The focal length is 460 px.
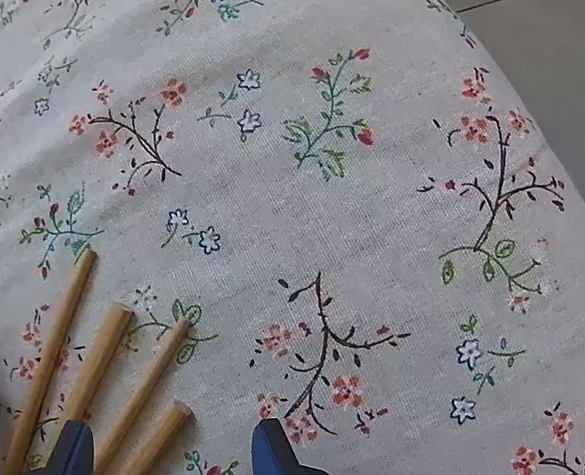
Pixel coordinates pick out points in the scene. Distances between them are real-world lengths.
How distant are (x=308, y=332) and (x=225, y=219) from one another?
50 millimetres

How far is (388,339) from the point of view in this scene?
0.15 meters

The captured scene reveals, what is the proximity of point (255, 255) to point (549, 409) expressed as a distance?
0.388 ft

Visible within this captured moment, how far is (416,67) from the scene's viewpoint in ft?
0.52

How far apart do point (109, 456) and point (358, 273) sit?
11.6cm

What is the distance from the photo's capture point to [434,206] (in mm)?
150

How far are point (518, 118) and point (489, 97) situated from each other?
1.4cm

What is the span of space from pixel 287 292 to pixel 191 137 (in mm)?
70

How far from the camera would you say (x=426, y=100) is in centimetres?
15.7

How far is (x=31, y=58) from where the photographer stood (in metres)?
0.20

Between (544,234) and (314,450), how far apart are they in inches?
4.30

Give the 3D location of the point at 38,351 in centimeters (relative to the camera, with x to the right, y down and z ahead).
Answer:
(-10.6, 4.7, 16.6)

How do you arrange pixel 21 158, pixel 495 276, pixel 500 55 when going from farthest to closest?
pixel 500 55, pixel 21 158, pixel 495 276

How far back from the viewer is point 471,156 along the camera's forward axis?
5.94 inches

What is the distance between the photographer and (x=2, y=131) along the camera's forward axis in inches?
7.56

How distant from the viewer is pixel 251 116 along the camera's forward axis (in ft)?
0.55

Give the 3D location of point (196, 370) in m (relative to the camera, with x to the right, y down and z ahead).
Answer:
(-0.034, 0.047, 0.154)

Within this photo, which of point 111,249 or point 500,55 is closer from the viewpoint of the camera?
point 111,249

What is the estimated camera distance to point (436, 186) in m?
0.15

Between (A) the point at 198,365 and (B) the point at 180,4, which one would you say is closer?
(A) the point at 198,365

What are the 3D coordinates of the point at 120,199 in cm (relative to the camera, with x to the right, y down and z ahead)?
(-6.7, -1.6, 17.1)

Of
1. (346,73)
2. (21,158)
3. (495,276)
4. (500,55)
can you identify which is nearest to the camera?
(495,276)

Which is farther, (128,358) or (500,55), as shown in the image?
(500,55)
